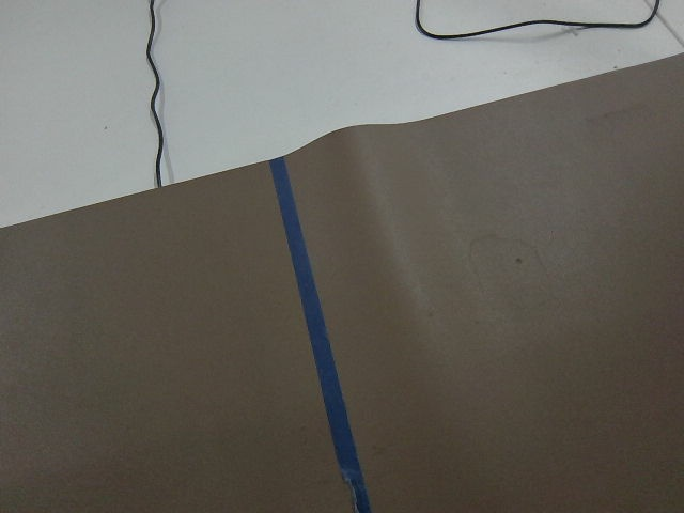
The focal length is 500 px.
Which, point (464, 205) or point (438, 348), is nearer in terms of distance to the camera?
point (438, 348)

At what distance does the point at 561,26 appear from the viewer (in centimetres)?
51.3

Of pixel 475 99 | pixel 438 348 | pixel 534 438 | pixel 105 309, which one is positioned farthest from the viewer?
pixel 475 99

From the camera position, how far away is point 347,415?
0.832 ft

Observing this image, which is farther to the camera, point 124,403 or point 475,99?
point 475,99

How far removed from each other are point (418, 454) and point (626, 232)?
0.174 m

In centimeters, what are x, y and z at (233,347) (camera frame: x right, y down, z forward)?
(-6.1, 4.9, 27.6)

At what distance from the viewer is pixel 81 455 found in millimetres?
258

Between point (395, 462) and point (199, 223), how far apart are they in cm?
18.4

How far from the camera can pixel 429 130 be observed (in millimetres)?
332

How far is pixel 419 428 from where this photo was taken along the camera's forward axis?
0.248 metres

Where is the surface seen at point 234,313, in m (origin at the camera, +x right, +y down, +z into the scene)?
(-0.062, 0.031, 0.286)

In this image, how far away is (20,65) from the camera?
56.4 centimetres

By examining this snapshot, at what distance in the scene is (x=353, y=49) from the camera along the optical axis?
52.5 cm

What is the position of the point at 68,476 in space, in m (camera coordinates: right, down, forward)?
(-0.140, 0.111, 0.253)

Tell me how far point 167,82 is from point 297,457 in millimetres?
433

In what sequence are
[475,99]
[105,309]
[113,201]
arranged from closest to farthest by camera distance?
[105,309] < [113,201] < [475,99]

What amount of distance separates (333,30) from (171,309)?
1.264 ft

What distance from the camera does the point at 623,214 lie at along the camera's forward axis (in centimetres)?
29.1

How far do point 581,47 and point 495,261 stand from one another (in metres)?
0.337

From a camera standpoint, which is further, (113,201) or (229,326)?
(113,201)

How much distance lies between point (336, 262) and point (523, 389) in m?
0.122

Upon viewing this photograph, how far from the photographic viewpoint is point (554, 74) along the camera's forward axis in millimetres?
484
